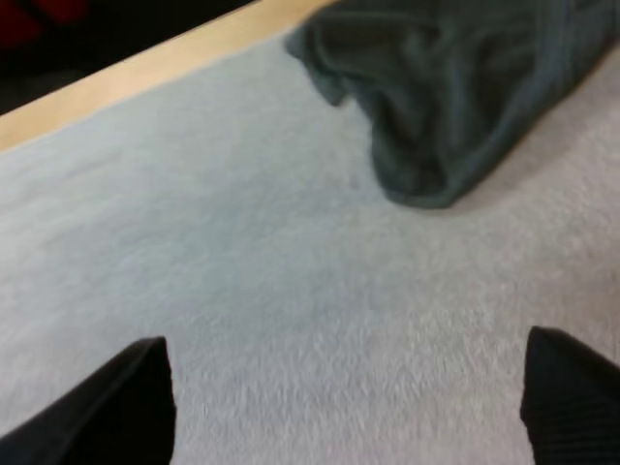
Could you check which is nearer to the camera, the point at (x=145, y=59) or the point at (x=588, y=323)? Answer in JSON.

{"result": "point at (x=588, y=323)"}

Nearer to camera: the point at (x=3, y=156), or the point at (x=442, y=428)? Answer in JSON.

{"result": "point at (x=442, y=428)"}

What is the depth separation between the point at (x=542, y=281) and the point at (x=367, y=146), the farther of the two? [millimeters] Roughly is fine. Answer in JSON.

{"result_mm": 83}

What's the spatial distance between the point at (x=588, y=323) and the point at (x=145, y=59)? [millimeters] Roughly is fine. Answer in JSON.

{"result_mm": 456}

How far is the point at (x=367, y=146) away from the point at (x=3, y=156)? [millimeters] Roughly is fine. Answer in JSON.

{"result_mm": 406}

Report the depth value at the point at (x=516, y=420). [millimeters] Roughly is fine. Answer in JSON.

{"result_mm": 321}

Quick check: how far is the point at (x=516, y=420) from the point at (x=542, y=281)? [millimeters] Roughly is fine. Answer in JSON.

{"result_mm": 79}

